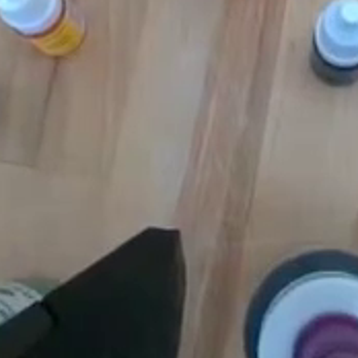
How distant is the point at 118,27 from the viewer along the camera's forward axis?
0.226 metres

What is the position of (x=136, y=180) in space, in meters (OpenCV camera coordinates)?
(-0.013, 0.000, 0.221)

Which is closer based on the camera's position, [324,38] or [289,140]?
[324,38]

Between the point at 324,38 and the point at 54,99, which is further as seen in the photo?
the point at 54,99

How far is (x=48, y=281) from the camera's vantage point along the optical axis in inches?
8.79

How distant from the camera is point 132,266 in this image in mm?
88

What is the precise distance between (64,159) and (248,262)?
0.069 metres

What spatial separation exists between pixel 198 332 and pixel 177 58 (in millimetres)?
88

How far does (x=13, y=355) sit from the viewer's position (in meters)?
0.066

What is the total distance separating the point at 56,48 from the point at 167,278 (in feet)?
0.474

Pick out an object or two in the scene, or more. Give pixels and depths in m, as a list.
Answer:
- purple-tipped bottle (332, 344): 0.136 m

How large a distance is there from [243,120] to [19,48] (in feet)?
0.263

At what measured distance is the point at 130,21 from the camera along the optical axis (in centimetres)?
22.5

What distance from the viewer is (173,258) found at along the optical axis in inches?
3.70

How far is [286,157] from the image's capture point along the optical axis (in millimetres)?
213

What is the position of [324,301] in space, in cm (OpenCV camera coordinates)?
(3.1, 2.6, 14.0)

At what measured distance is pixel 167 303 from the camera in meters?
0.093
